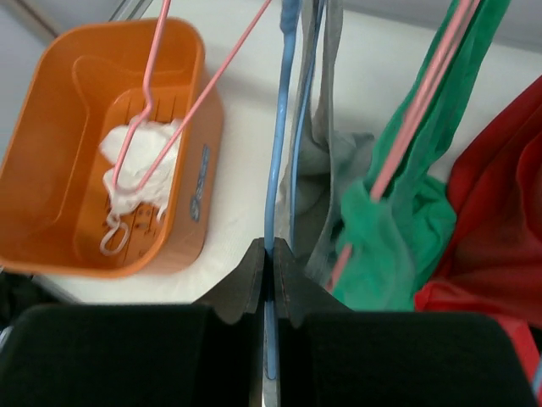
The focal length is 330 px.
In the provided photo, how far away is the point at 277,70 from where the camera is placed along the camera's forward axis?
0.631 m

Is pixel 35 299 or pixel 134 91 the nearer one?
pixel 35 299

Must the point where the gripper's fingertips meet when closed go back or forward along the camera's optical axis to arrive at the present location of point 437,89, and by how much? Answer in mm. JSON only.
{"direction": "forward", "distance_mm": 164}

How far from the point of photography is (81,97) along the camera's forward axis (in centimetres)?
58.0

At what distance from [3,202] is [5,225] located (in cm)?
3.2

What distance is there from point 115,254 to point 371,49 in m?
0.585

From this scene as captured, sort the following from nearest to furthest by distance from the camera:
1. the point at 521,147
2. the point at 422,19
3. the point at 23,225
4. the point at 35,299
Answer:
1. the point at 521,147
2. the point at 23,225
3. the point at 35,299
4. the point at 422,19

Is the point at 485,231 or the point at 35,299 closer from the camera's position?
the point at 485,231

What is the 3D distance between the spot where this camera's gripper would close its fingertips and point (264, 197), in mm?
407

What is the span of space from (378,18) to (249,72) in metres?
0.271

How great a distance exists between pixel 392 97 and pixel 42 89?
22.49 inches

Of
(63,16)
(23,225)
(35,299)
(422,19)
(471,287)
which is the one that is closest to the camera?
(471,287)

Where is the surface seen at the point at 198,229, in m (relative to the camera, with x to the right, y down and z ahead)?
(-0.111, 0.032, 0.498)

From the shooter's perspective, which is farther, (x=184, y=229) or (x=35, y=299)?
(x=35, y=299)

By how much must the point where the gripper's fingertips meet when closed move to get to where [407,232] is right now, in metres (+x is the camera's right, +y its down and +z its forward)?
(0.164, 0.012, 0.245)

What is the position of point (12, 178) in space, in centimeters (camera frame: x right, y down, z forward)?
(-37.2, -4.2, 46.8)

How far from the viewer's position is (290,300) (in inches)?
3.12

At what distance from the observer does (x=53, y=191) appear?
533 mm

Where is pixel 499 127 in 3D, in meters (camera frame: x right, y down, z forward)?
(0.288, -0.102, 0.415)

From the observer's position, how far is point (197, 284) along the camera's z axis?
1.737 ft

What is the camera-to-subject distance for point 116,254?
54.7cm

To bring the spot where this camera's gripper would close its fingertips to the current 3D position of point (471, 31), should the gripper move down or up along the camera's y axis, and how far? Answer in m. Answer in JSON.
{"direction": "up", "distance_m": 0.173}

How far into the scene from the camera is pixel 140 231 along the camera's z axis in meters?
0.553

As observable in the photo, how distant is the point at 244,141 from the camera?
59.6 cm

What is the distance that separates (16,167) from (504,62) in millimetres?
798

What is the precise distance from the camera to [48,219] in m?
0.522

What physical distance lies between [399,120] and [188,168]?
0.891 feet
